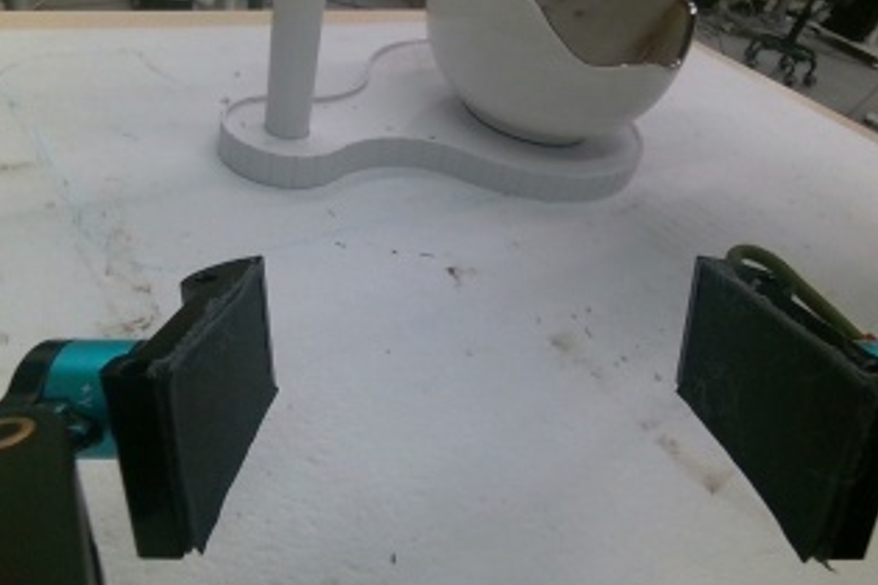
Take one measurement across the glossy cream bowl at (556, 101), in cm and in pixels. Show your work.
Physical size ≈ 12.1 cm
Edge pixels: (430, 35), (674, 79)
Size in pixels = √((674 - 430)² + (79 - 35)²) = 248 px
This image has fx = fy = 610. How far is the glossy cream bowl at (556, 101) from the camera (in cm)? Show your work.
Depth = focal length · physical size / size in pixels = 610 · 12.1 / 248 = 29.8 cm
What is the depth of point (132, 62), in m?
0.318
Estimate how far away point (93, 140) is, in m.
0.258
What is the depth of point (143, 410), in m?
0.069
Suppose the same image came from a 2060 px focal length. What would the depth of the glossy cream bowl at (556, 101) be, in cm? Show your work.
Depth = focal length · physical size / size in pixels = 2060 · 12.1 / 248 = 100.5 cm
